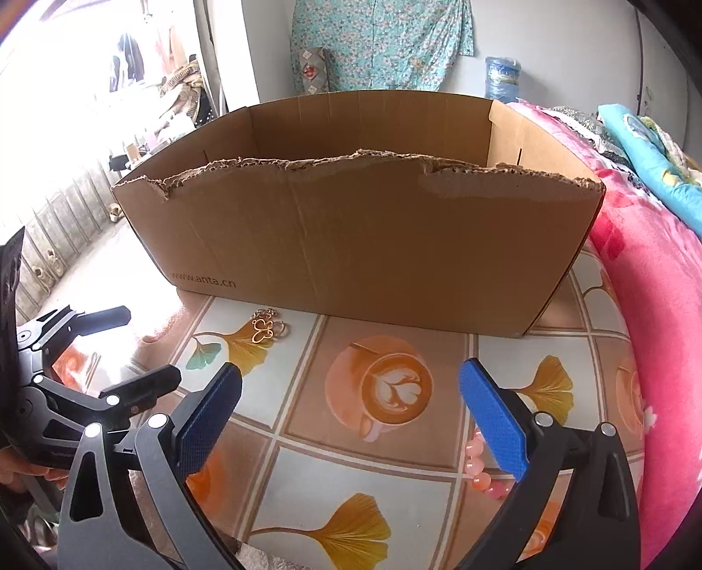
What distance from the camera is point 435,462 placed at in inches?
4.47

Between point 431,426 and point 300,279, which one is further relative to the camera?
point 300,279

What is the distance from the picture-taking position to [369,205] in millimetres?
109

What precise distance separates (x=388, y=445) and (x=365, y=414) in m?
0.022

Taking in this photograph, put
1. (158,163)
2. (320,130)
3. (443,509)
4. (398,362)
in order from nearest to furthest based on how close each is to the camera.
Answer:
1. (443,509)
2. (398,362)
3. (158,163)
4. (320,130)

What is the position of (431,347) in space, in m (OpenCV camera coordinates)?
(0.052, 0.035, 0.160)

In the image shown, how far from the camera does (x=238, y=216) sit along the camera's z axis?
0.130m

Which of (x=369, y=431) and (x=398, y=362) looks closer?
(x=369, y=431)

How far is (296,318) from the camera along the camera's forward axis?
0.186 metres

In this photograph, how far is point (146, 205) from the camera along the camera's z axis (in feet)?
0.456

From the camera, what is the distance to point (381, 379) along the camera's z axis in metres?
0.150

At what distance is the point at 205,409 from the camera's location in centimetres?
7.8

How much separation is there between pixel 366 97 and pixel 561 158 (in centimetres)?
23.0

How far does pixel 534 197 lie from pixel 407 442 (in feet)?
0.428

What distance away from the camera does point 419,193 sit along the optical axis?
0.099 meters

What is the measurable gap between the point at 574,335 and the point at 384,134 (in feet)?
0.918

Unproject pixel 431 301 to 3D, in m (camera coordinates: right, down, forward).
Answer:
(0.047, 0.006, 0.147)

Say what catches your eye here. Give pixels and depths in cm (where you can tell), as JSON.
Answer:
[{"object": "pink bead bracelet", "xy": [481, 469]}, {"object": "box", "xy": [364, 246], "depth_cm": 12.7}]
